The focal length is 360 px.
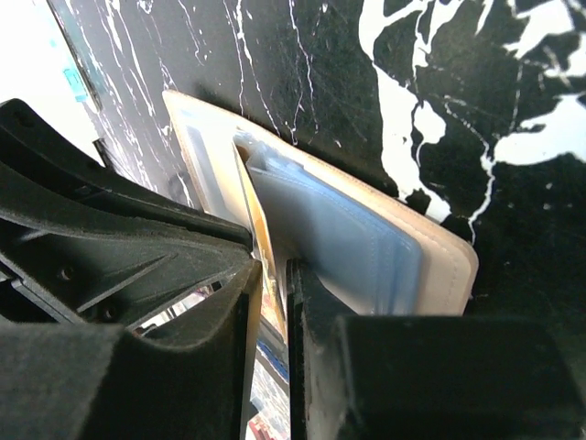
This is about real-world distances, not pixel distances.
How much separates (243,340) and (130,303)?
102mm

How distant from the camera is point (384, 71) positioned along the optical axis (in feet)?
0.252

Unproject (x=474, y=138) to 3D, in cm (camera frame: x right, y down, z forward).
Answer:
(3.4, -1.6, 6.8)

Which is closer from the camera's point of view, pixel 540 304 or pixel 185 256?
pixel 540 304

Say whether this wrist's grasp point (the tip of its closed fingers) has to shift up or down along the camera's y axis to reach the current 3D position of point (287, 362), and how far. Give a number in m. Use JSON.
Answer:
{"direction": "down", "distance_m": 0.097}

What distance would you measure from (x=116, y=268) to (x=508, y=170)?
6.10 inches

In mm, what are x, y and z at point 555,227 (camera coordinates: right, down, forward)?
(47, 1, 64)

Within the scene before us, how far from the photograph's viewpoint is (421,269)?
0.094m

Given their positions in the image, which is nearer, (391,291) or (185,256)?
(391,291)

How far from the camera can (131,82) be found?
0.248 m

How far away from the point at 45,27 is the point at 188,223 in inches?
14.92

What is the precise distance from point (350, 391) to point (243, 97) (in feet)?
0.393

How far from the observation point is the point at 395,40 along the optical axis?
71 millimetres

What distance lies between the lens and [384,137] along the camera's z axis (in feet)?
0.283

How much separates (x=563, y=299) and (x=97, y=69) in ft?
1.226

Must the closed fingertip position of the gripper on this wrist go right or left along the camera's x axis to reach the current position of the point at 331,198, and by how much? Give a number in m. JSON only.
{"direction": "right", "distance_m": 0.020}

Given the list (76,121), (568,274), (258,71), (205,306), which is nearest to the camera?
(568,274)

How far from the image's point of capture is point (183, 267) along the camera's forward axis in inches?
6.54

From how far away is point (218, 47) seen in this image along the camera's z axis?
12.8 centimetres

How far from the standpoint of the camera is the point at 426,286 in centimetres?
9.7

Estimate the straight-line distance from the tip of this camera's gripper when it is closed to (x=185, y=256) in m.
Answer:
0.043

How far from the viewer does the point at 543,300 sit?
0.073 m

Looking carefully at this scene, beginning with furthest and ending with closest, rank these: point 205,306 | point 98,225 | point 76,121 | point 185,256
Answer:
point 76,121, point 185,256, point 98,225, point 205,306

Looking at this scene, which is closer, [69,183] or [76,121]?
[69,183]

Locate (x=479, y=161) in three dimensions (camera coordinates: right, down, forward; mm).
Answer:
(36, -12, 69)

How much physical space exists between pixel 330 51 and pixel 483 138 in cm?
4.2

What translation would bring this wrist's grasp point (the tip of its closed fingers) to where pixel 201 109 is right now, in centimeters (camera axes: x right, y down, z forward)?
(-3.1, -6.6, 0.5)
